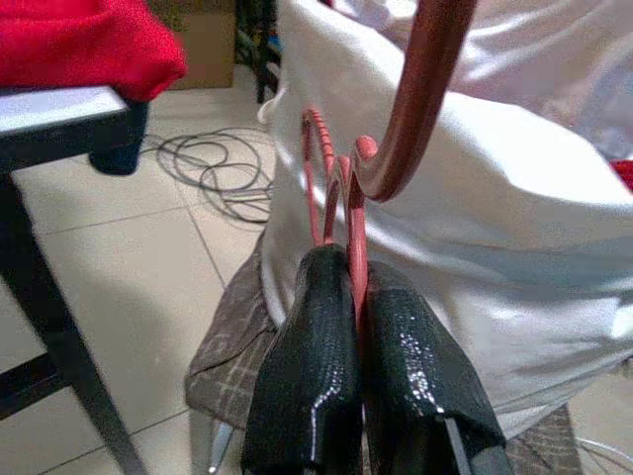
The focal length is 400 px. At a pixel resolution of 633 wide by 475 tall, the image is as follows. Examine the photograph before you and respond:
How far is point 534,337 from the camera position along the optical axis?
0.250 m

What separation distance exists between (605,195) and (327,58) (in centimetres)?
16.3

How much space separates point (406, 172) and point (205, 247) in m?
1.073

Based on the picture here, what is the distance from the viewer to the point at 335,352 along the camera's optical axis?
6.2 centimetres

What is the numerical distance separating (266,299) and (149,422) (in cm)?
50.0

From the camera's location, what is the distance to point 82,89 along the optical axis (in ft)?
0.551

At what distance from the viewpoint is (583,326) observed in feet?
0.792

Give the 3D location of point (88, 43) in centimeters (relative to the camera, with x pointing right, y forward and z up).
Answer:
(-9.5, 16.2, 8.0)

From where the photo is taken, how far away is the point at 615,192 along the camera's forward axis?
172mm

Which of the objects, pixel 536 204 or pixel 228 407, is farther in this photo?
pixel 228 407

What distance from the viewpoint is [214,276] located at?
1.028m

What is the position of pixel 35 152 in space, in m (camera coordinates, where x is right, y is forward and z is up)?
(-0.111, 0.154, 0.033)

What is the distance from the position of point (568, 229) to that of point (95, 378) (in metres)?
0.382

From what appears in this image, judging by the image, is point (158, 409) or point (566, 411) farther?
point (158, 409)

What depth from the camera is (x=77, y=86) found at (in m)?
0.169

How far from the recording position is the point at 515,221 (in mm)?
197

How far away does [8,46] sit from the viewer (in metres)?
0.148

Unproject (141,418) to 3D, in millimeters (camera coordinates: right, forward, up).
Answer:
(-344, 767, -346)

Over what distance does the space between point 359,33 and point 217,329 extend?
329 mm

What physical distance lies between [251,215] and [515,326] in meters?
1.022

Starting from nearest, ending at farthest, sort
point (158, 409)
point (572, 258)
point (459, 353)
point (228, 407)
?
point (459, 353) → point (572, 258) → point (228, 407) → point (158, 409)

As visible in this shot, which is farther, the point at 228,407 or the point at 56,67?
the point at 228,407

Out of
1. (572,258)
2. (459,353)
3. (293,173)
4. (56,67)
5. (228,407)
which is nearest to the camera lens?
(459,353)
